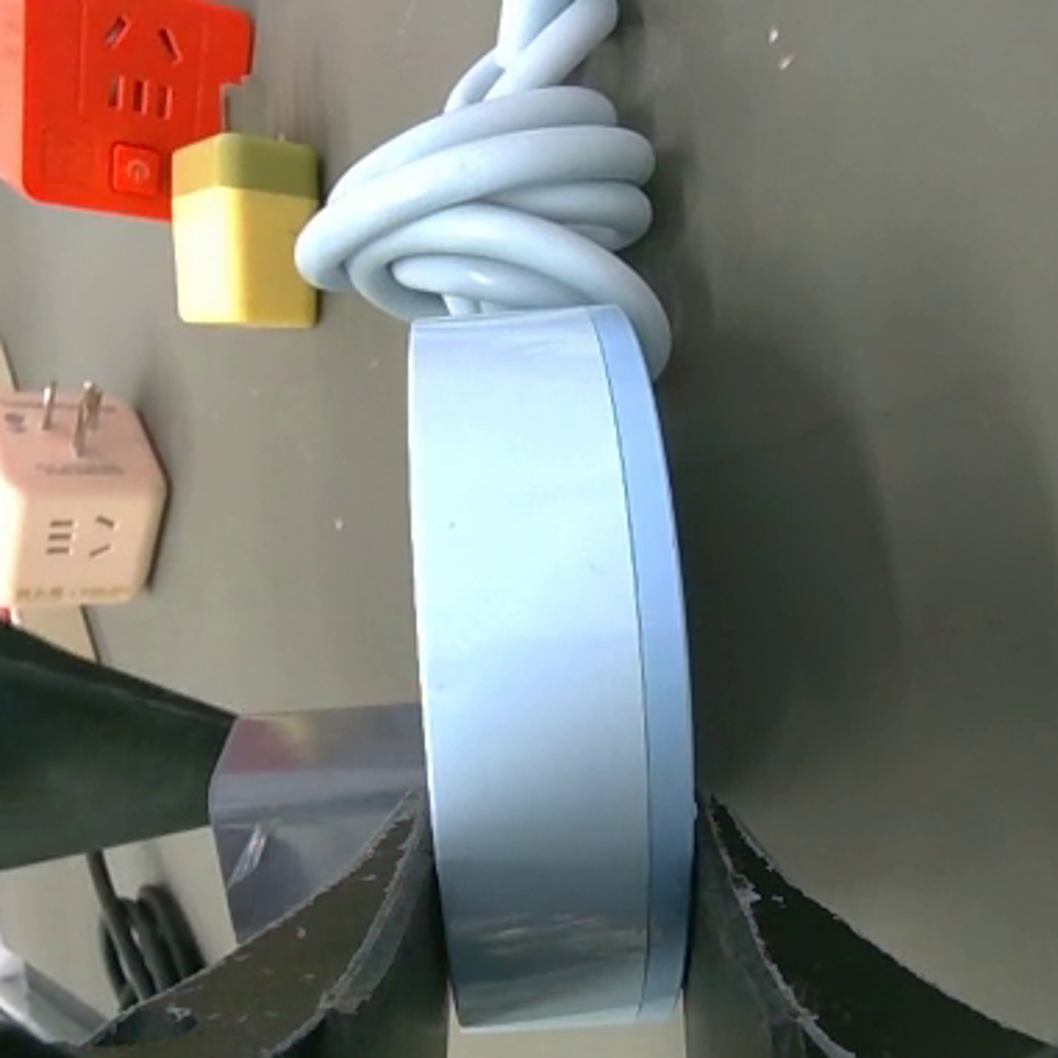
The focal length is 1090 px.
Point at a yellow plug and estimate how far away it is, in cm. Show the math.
Position in the image: (245, 190)
Edges: (245, 134), (245, 326)
Size in the image = 326 - 134 = 192 px
Actual size: about 4.6 cm
Depth = focal length * actual size / size in the image = 1090 * 4.6 / 192 = 26.1 cm
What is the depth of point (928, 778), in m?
0.154
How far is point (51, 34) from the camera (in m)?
0.279
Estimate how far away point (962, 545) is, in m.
0.146
